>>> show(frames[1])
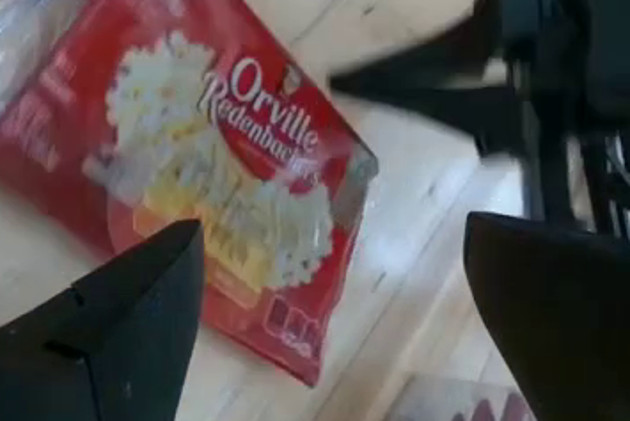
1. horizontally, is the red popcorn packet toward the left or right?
left
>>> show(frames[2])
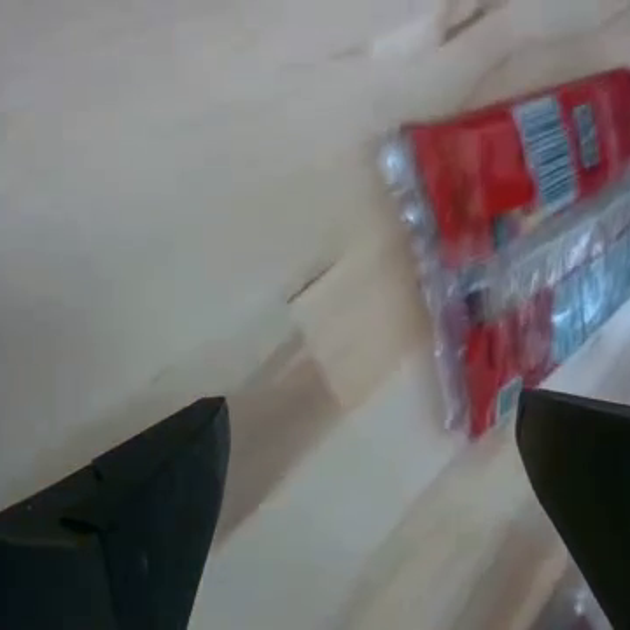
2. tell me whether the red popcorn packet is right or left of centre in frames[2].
right
